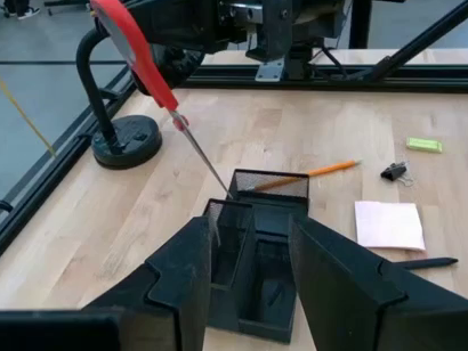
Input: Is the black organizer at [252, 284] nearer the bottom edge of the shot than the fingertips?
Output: Yes.
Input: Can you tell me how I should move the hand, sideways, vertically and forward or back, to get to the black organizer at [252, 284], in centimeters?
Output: Travel 3.6 cm right, 22.3 cm down and 25.6 cm forward.
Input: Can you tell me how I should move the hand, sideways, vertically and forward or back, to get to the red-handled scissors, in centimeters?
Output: Travel 6.4 cm left, 6.4 cm up and 11.3 cm forward.
